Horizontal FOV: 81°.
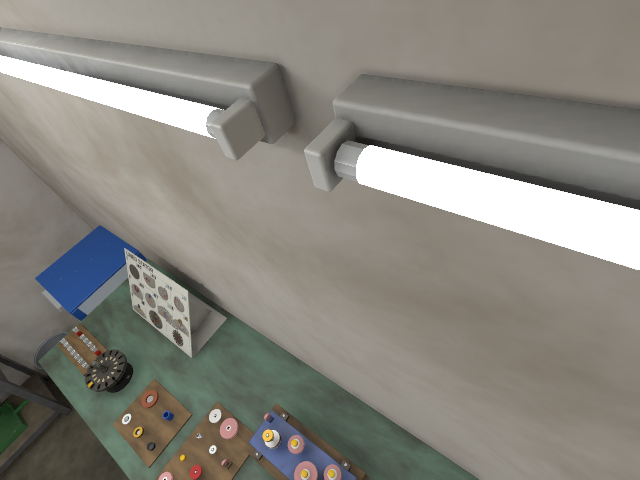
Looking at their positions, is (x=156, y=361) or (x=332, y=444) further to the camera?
(x=156, y=361)

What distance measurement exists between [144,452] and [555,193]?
1.43 metres

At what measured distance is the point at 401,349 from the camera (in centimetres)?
64.1

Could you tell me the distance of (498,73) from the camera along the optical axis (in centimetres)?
21.8

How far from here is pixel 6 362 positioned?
7.526 feet

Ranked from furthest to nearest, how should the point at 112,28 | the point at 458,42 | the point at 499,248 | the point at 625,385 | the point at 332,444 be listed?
the point at 332,444 → the point at 112,28 → the point at 625,385 → the point at 499,248 → the point at 458,42

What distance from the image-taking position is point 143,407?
1.31 m

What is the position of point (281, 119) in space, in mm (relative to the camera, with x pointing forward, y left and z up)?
(341, 35, 110)

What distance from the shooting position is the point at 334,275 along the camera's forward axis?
58.3 centimetres

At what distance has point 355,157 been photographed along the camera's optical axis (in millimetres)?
243

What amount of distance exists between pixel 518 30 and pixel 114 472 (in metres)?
2.59

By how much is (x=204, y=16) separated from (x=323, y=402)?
1131 millimetres

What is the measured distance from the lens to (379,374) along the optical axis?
83.8 cm

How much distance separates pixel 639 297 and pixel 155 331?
1.58 m

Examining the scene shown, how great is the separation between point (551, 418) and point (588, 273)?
0.31 m

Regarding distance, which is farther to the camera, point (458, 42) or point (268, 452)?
point (268, 452)

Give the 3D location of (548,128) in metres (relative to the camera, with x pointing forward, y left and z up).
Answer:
(0.193, -0.118, 0.058)

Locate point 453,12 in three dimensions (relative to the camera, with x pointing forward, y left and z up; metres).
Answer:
(0.209, -0.075, 0.128)

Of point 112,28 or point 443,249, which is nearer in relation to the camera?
point 443,249

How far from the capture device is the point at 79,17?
18.66 inches

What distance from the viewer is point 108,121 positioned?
2.293 ft

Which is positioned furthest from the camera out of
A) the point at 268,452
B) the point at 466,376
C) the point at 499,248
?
the point at 268,452

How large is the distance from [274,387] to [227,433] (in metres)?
0.20
